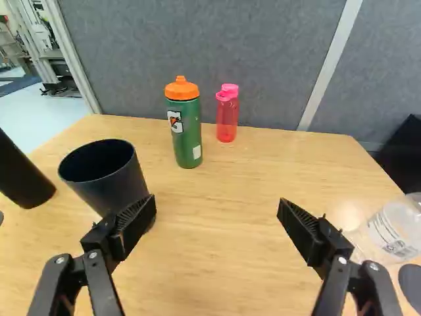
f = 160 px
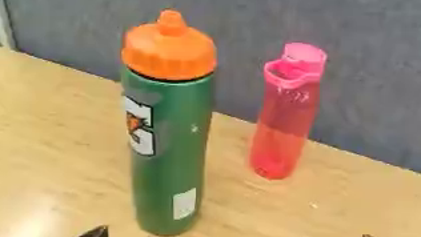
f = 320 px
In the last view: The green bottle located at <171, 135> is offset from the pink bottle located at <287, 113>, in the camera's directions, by 11 cm left, 4 cm down and 11 cm back.
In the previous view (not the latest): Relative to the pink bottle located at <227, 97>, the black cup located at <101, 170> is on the left in the image.
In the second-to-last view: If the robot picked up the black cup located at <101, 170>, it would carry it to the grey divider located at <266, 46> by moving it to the right in the frame.
